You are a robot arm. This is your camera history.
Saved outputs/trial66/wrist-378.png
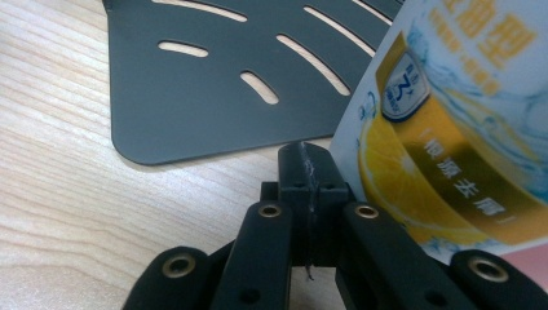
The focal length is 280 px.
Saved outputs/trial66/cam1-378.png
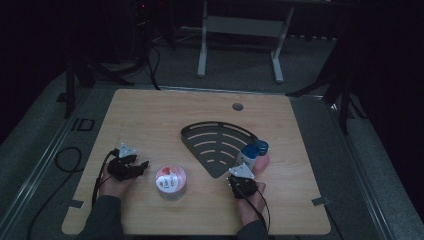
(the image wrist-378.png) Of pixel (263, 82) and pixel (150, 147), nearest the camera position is pixel (150, 147).
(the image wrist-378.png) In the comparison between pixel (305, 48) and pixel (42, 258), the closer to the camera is pixel (42, 258).
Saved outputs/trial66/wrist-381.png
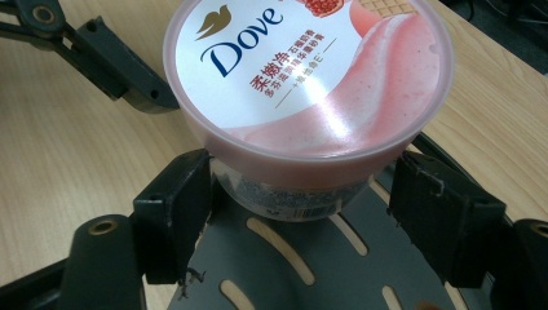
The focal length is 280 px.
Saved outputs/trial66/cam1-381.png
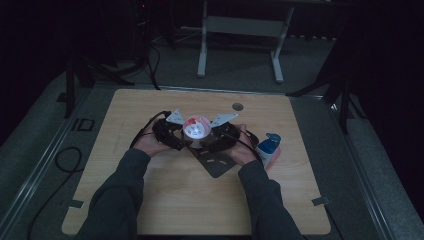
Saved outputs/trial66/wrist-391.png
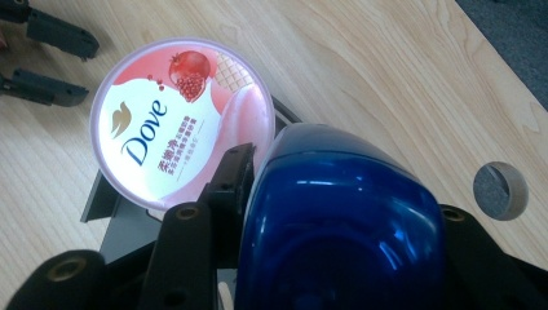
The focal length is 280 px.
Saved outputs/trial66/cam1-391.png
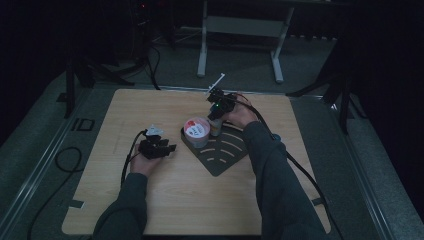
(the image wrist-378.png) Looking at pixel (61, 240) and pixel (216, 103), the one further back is pixel (216, 103).
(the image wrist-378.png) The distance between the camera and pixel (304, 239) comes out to 8.0 centimetres.
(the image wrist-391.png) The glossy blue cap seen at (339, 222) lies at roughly 6.5 centimetres from the camera.
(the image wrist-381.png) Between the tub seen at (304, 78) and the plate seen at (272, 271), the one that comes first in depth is the tub.
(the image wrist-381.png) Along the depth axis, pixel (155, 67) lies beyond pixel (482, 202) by 18.4 centimetres.
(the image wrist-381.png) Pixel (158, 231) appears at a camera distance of 6.5 centimetres.
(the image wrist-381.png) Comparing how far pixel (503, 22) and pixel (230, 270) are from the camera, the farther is pixel (503, 22).
